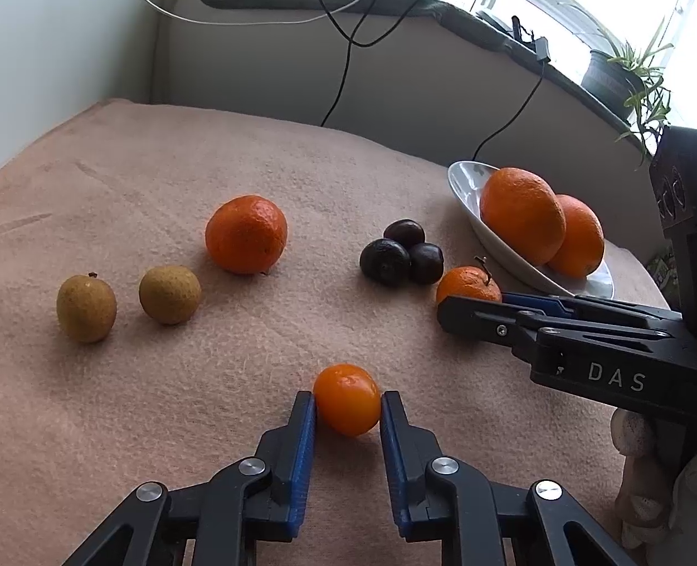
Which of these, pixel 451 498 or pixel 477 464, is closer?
pixel 451 498

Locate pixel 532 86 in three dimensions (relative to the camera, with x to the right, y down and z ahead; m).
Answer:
(0.279, -0.309, 0.408)

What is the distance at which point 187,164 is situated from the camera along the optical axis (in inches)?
8.57

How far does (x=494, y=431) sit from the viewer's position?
0.14 metres

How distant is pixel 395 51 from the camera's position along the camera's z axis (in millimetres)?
378

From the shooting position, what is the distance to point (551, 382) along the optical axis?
0.10m

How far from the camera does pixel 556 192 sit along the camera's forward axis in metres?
0.54

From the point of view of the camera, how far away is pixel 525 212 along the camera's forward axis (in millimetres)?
200

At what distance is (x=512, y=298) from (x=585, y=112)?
0.51 metres

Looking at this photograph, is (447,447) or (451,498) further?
(447,447)

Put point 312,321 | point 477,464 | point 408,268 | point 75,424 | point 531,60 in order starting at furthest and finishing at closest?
1. point 531,60
2. point 408,268
3. point 312,321
4. point 477,464
5. point 75,424

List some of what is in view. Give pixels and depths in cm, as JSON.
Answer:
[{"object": "pink cloth", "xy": [132, 177], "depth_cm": 19.1}, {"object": "small kumquat", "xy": [347, 398], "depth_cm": 10.9}]

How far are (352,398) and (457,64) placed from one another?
47.2 cm

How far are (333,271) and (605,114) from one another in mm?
603

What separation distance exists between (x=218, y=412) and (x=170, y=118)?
0.28 m

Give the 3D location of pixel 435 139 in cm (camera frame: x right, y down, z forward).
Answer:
(12.9, -21.7, 47.3)

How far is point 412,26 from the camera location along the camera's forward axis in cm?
35.4

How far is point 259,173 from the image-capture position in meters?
0.23
